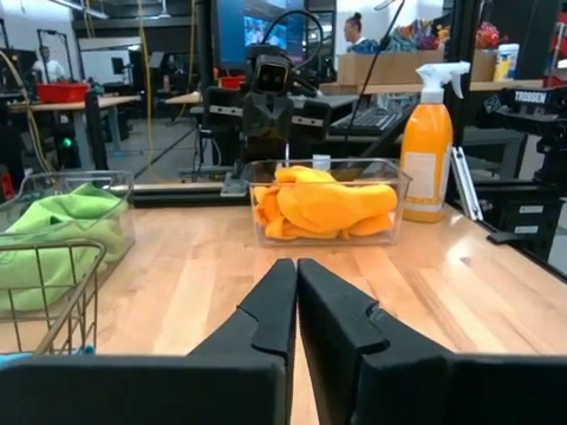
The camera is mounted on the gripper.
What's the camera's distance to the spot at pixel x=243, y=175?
Approx. 62.7 centimeters
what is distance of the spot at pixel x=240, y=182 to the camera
Approx. 82.5 centimeters
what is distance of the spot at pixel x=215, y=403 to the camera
Approx. 3.5 centimeters
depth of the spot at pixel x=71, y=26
Approx. 527.8 centimeters
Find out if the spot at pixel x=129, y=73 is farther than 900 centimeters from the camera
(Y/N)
N
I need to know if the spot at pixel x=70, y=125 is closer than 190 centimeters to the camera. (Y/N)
N
